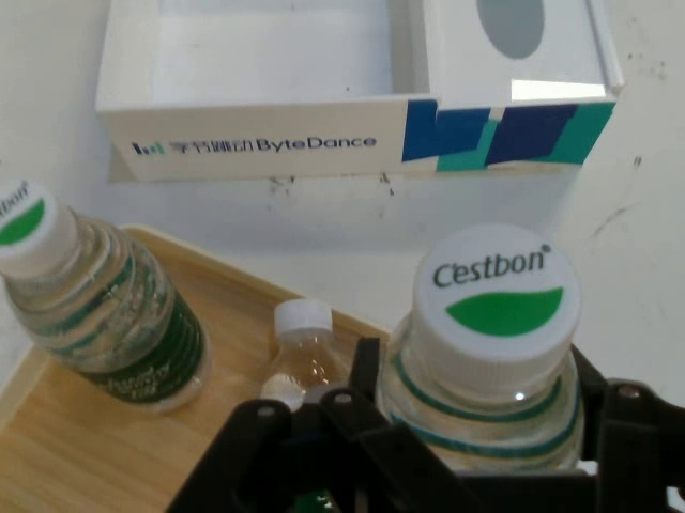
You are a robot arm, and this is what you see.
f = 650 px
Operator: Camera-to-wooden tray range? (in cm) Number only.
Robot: 37.1
